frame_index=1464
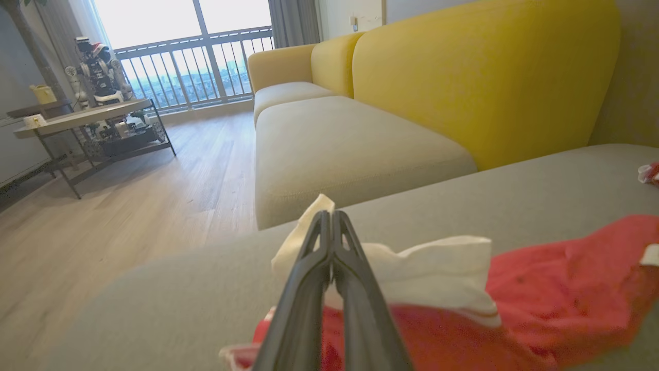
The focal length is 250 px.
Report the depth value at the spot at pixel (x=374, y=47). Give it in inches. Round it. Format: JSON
{"result_in": 46}
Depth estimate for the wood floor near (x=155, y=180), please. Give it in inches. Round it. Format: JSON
{"result_in": 65}
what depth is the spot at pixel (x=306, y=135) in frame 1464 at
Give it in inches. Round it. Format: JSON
{"result_in": 33}
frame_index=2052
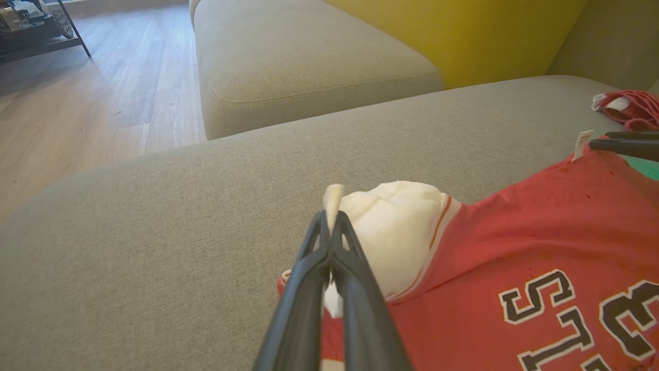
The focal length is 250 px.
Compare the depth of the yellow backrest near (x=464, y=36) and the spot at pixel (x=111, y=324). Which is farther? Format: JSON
{"result": "yellow backrest near (x=464, y=36)"}
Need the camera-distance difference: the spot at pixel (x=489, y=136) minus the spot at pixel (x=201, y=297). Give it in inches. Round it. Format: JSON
{"result_in": 5}
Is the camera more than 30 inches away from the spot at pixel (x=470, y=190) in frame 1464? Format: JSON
{"result": false}
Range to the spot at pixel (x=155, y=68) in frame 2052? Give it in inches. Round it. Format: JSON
{"result_in": 56}
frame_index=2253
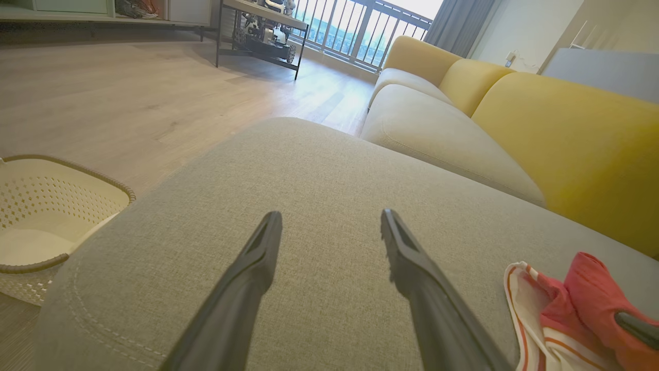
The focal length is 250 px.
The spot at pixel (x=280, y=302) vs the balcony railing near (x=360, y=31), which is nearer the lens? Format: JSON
{"result": "spot at pixel (x=280, y=302)"}
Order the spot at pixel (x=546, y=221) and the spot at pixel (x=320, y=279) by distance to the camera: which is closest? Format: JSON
{"result": "spot at pixel (x=320, y=279)"}
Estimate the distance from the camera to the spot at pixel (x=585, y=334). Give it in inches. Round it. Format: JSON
{"result_in": 8}
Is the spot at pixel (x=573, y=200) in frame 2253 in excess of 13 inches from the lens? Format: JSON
{"result": true}
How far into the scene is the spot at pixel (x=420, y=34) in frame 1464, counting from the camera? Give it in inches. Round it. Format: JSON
{"result_in": 33}
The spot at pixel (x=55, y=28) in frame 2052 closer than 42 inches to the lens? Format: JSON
{"result": false}
